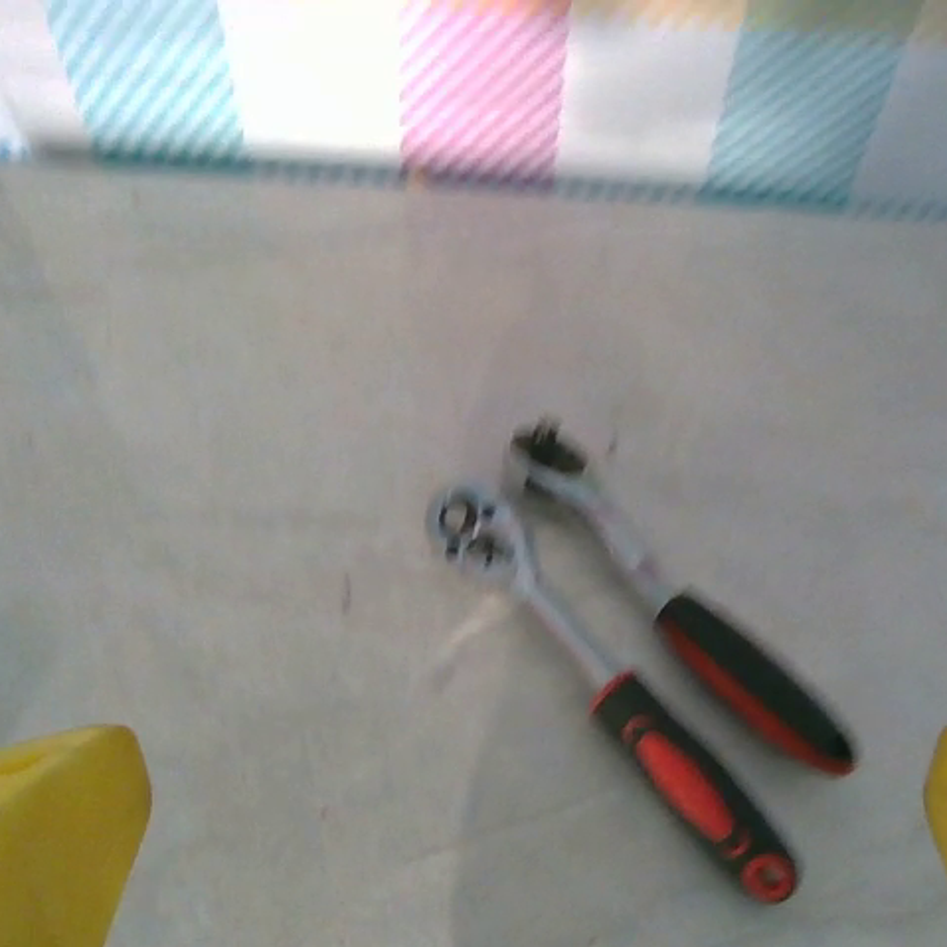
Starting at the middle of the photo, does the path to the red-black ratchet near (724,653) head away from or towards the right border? Towards
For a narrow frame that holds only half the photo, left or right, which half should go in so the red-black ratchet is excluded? Left
